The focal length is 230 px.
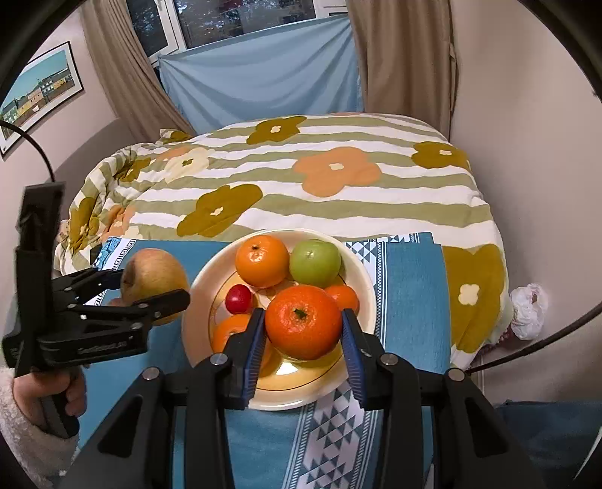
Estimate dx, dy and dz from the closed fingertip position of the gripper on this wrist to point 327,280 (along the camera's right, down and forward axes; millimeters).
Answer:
(24, -13, 98)

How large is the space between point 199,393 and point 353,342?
0.200ft

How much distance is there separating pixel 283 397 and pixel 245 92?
1.575 m

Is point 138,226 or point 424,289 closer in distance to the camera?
point 424,289

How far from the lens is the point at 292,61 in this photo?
38.81 inches

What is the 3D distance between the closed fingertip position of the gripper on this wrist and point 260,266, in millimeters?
114

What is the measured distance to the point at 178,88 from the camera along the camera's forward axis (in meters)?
1.110

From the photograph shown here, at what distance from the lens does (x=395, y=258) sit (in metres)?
0.257

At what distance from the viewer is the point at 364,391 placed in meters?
0.063

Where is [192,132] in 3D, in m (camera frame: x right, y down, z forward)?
(-0.811, -0.924, 1.387)

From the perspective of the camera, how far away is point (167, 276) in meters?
0.165

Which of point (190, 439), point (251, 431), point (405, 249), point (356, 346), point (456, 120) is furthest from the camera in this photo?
point (456, 120)

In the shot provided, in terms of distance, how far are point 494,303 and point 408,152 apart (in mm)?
598

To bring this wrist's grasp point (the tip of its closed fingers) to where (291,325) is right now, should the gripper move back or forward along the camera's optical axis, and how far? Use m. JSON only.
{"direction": "back", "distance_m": 0.028}

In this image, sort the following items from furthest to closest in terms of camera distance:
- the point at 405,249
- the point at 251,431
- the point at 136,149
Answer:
the point at 136,149 → the point at 405,249 → the point at 251,431

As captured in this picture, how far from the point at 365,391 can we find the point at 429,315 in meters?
0.182

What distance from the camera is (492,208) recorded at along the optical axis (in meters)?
0.664

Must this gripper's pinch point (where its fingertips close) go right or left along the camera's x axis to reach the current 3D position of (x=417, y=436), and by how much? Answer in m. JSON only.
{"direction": "right", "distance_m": 0.028}

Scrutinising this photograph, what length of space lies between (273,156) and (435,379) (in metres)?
0.879

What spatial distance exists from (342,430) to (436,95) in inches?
55.79

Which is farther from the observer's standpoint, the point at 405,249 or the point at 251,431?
the point at 405,249

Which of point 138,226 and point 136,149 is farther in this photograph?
point 136,149

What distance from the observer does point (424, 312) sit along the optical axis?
0.688ft

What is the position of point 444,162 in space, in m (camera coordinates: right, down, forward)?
(0.484, -0.323, 0.625)

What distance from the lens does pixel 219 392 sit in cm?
6.1

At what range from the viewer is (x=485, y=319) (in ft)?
1.175

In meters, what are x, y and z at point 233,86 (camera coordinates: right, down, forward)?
(-0.437, -1.094, 1.132)
